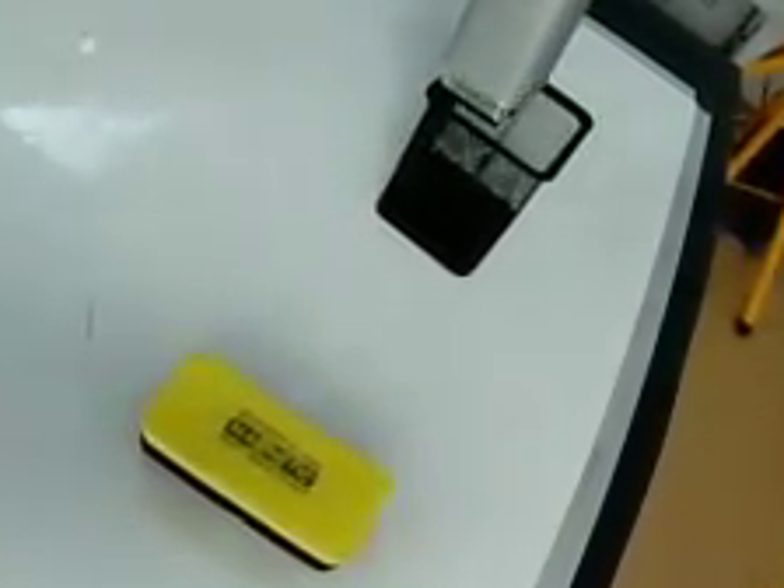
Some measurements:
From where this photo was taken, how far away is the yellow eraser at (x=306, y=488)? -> 0.306 meters
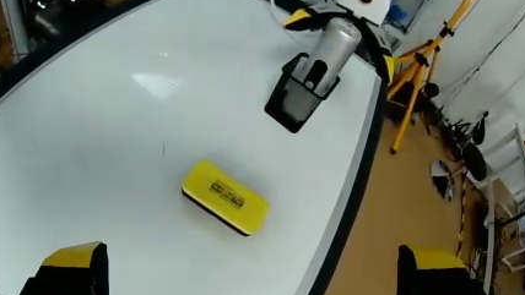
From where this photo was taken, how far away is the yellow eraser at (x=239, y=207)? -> 0.305 meters
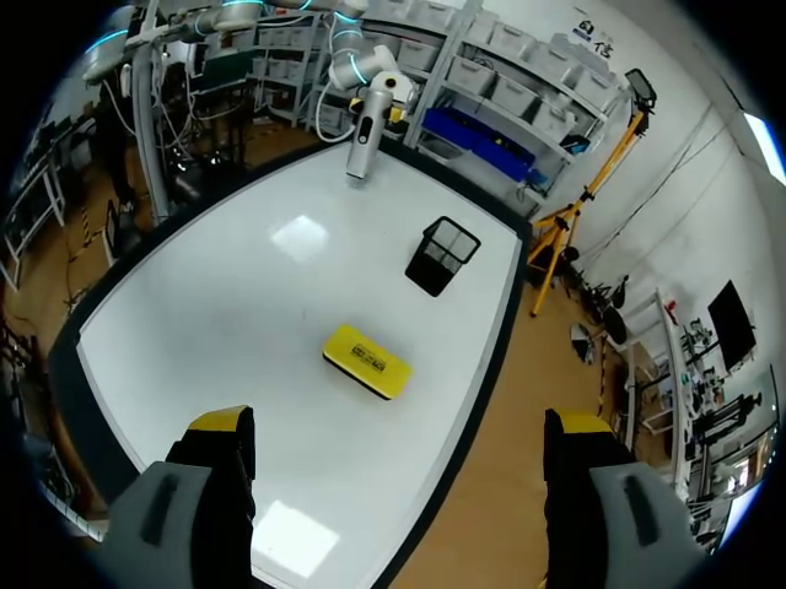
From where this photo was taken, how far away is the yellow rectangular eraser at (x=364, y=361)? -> 0.307 meters
